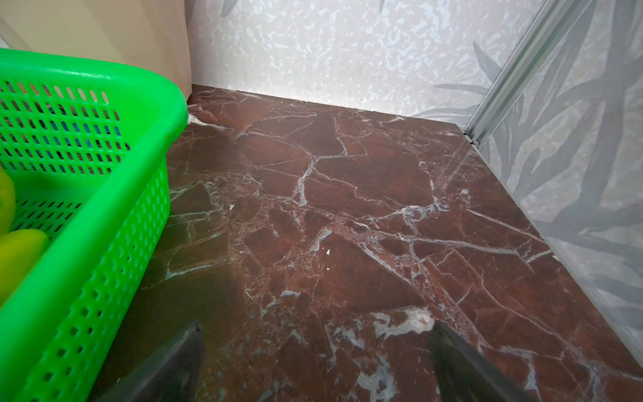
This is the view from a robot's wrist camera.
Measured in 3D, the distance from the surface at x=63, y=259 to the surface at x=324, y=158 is 24.5 centimetres.
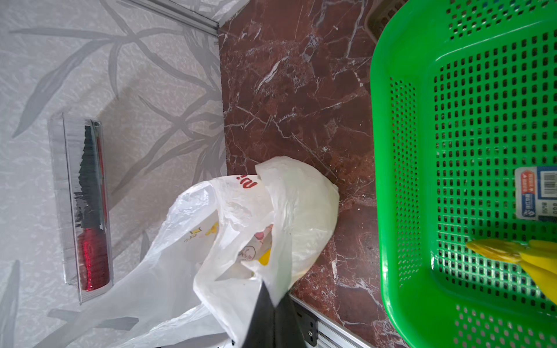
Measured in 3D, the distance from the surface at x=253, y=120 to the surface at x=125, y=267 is 51.7 centimetres.
